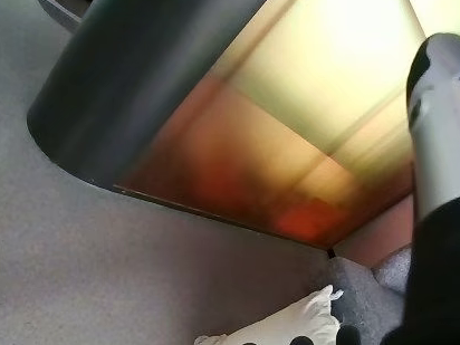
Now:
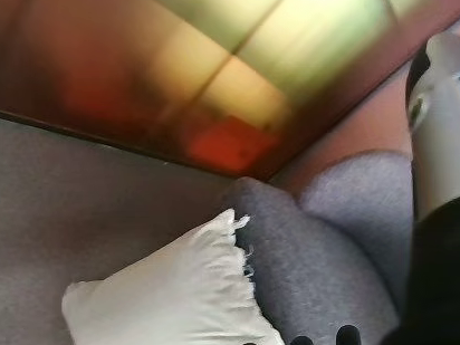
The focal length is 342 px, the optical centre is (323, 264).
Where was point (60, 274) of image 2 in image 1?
[191, 329]
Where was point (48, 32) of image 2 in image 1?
[202, 145]
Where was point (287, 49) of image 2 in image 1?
[369, 150]
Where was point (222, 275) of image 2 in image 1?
[326, 341]
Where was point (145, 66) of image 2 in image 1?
[262, 165]
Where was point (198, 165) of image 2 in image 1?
[281, 235]
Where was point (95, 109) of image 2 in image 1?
[218, 195]
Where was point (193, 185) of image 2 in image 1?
[278, 253]
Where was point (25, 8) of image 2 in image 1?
[191, 129]
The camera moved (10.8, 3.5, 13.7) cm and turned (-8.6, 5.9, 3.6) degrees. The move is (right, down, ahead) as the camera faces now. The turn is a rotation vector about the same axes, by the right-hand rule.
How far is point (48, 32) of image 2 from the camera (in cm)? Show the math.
In image 1: (202, 145)
Lens distortion: small
With the camera's turn undone = (202, 145) rotated by (8.6, -5.9, -3.6) degrees = (141, 87)
Disparity in x = 141 - 48 = 93 px
Pixels from centre = 141 - 323 = -182 px
Depth = (focal length * move right - pixels from centre * move ahead) / disparity = (342 * 10.8 - (-182) * 13.7) / 93 = (3693.6 - (-2493.4)) / 93 = 6187 / 93 = 66.5 cm
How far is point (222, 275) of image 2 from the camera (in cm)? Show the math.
In image 1: (326, 341)
Lens distortion: small
With the camera's turn undone = (326, 341) rotated by (8.6, -5.9, -3.6) degrees = (294, 289)
Disparity in x = 294 - 222 = 72 px
Pixels from centre = 294 - 323 = -29 px
Depth = (focal length * move right - pixels from centre * move ahead) / disparity = (342 * 10.8 - (-29) * 13.7) / 72 = (3693.6 - (-397.3)) / 72 = 4090.9 / 72 = 56.8 cm
